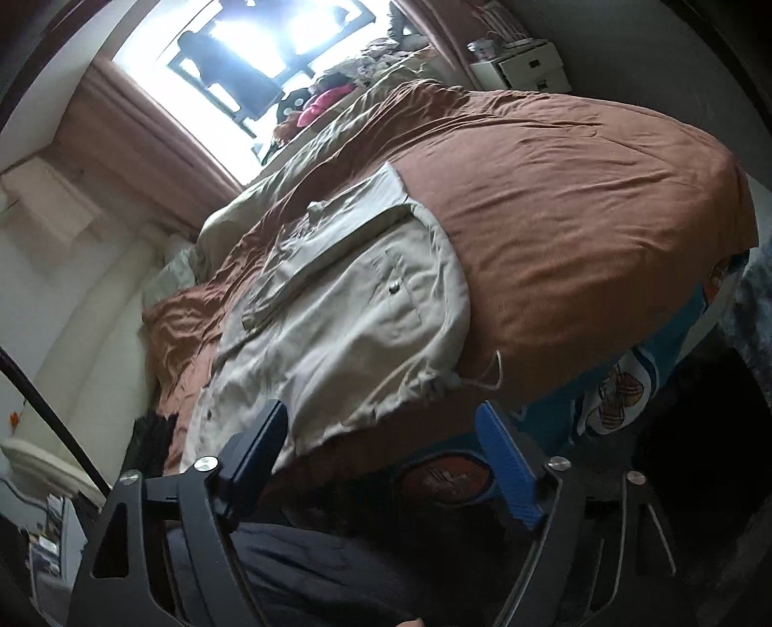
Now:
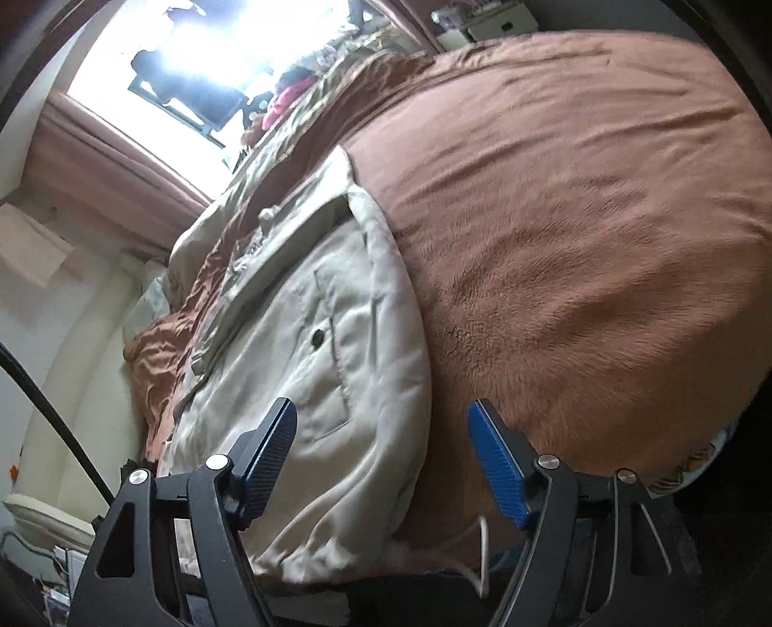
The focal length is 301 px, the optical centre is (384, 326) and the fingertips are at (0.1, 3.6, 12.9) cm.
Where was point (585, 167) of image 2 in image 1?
[554, 210]
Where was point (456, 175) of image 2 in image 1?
[483, 206]
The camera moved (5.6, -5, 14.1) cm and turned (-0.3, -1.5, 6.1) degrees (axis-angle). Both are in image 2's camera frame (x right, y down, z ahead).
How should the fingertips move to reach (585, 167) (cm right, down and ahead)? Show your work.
Match in image 1: (554, 210)
Lens distortion: too large to triangulate
Depth ≈ 15.2 cm
Right of the camera ≈ 14.0 cm
Down from the camera ≈ -11.1 cm
Offset = (right, down, depth) − fingertips = (14.0, -11.1, 15.2) − (0.1, 3.6, 12.9) = (13.9, -14.7, 2.3) cm
Is that point where the fingertips would close? no
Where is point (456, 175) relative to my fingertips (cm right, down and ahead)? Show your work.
Match in image 1: (483, 206)
Lens distortion: too large to triangulate
Depth ≈ 22.8 cm
Right of the camera ≈ 6.1 cm
Down from the camera ≈ -12.8 cm
Offset = (right, down, depth) − fingertips = (6.1, -12.8, 22.8) − (0.1, 3.6, 12.9) = (6.0, -16.4, 9.9) cm
Is that point where the fingertips would close? no
